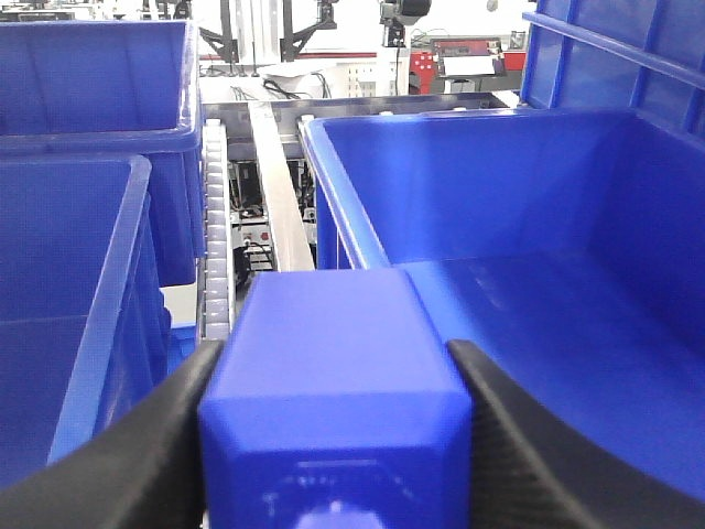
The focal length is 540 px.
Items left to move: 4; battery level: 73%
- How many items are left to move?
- 4 items
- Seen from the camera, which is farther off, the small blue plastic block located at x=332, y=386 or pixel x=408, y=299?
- Pixel x=408, y=299 is farther.
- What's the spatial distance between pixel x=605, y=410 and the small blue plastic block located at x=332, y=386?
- Around 42.1 cm, point to point.
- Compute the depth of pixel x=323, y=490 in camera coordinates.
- Depth: 7.5 cm.
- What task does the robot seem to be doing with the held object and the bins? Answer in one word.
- Transferring
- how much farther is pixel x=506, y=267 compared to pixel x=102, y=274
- I'd say 28.0 cm.
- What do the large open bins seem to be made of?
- They seem to be made of plastic.
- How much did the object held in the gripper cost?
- I can't tell its price from the photo.
